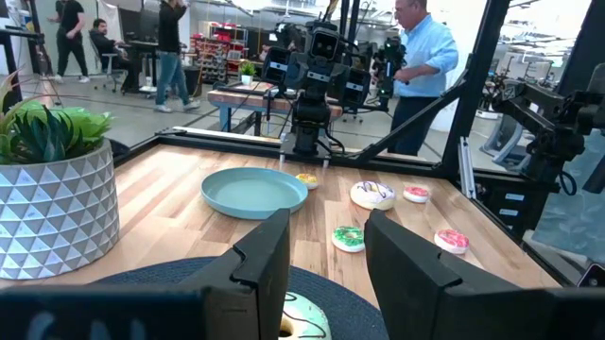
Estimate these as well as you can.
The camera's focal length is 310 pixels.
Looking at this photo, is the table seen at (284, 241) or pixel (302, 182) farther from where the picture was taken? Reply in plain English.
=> Between pixel (302, 182) and the table seen at (284, 241), the one that lies farther from the camera is pixel (302, 182).
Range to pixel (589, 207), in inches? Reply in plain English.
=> Looking through the camera, pixel (589, 207) is about 87.7 in away.
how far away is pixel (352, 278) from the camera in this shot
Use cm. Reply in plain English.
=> The distance between the lens and pixel (352, 278) is 37.8 cm.
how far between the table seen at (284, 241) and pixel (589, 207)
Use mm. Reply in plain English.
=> The segment joining the table seen at (284, 241) and pixel (589, 207) has a length of 3008 mm.
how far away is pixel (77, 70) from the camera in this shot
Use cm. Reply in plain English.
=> In this image, the depth of pixel (77, 70) is roughly 451.4 cm.
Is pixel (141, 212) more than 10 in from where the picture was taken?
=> yep
